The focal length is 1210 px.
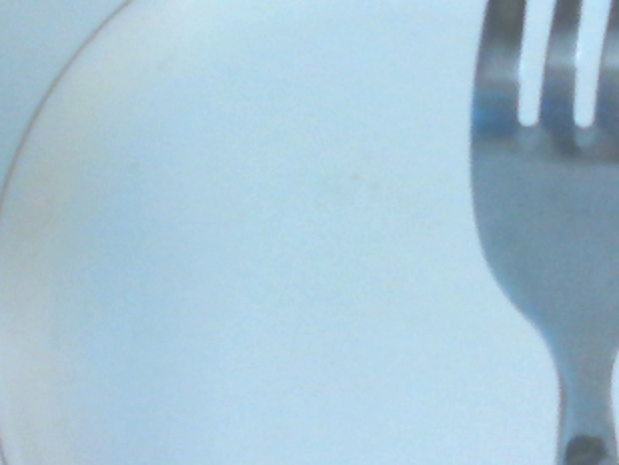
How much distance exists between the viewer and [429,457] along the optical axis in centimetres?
23.1

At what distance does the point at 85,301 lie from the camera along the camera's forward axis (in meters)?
0.222

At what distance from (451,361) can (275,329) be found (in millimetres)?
35

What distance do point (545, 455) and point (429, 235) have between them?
4.8 cm

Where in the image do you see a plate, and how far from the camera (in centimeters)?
(249, 281), 22.9 centimeters

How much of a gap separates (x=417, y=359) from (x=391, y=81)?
5.6cm

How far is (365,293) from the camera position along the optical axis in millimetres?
234

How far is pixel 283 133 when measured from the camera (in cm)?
23.5

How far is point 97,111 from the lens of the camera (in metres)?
0.226

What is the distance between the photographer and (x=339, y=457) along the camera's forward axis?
0.227 metres

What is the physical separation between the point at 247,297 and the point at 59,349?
3.6 centimetres

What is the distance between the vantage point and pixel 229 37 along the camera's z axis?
0.235 m

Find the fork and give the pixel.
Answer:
(587, 189)

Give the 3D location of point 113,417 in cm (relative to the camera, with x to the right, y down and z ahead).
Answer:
(-3.6, 3.4, 21.9)

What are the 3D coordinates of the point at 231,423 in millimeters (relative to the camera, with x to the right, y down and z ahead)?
(-14, 35, 224)

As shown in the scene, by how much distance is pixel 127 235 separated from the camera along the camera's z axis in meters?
0.225
